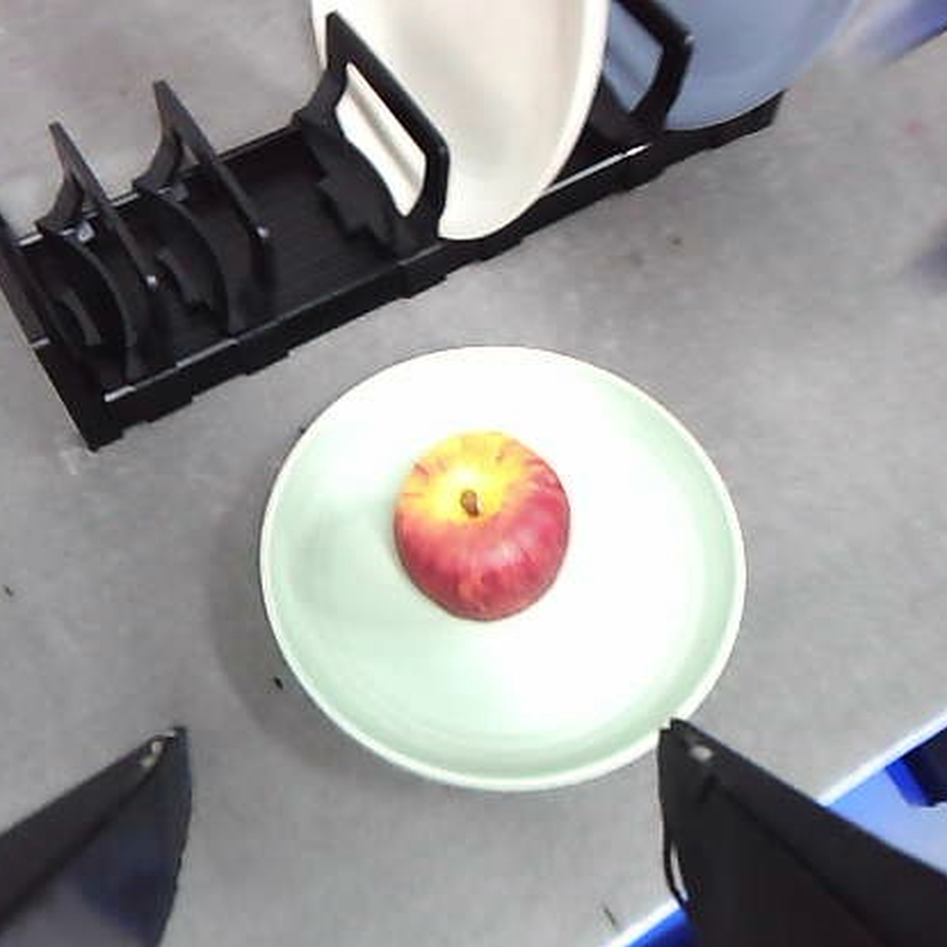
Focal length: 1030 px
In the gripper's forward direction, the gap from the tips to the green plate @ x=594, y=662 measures 0.269 m.
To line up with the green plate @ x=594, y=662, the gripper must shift right.
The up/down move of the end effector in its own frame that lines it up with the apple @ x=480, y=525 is 0.056 m down.
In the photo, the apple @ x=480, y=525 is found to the right of the gripper.
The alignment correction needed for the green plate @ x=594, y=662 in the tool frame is 0.069 m to the right and 0.122 m down.
